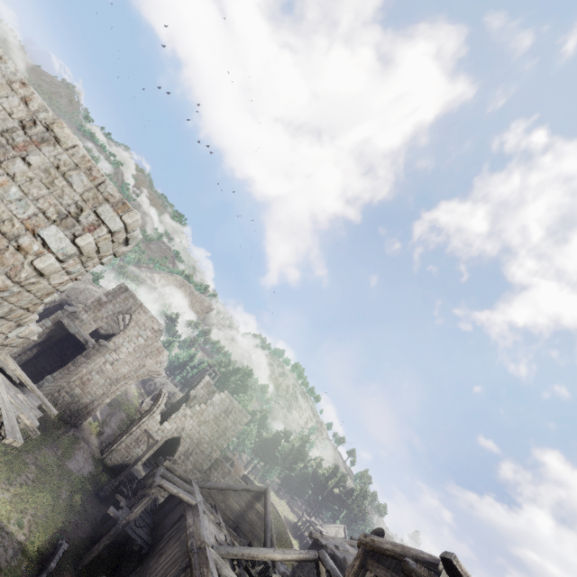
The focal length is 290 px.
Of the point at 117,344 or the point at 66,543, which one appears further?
the point at 117,344

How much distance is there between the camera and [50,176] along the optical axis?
21.4 ft

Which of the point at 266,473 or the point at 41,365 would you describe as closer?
the point at 41,365

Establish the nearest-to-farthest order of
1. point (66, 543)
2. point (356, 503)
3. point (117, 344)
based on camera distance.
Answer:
point (66, 543)
point (117, 344)
point (356, 503)

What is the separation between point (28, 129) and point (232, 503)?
24.6 m

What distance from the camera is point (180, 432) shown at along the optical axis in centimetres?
2758

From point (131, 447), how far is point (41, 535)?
39.3 feet

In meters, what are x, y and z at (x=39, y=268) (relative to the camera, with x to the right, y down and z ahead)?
(-5.24, -0.43, 6.06)

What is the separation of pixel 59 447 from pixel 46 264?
2176 centimetres

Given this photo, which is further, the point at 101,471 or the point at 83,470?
the point at 101,471

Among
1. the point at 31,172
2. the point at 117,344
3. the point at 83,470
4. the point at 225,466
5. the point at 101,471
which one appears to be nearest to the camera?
the point at 31,172

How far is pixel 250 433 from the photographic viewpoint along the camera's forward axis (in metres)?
71.7

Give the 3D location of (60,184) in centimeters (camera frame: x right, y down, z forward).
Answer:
(-520, -238, 659)

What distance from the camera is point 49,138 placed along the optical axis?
668cm

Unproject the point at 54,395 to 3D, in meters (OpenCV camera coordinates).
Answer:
(-19.54, 8.92, 24.09)

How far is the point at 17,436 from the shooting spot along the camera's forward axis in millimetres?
6566

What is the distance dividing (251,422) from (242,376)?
39.1 ft

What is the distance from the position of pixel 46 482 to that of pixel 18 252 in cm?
1855

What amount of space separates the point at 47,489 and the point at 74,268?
1750 cm

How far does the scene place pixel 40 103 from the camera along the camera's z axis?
6.74 m

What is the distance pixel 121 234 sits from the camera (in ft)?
24.3

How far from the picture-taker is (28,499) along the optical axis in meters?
15.0

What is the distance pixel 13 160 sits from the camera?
20.6ft
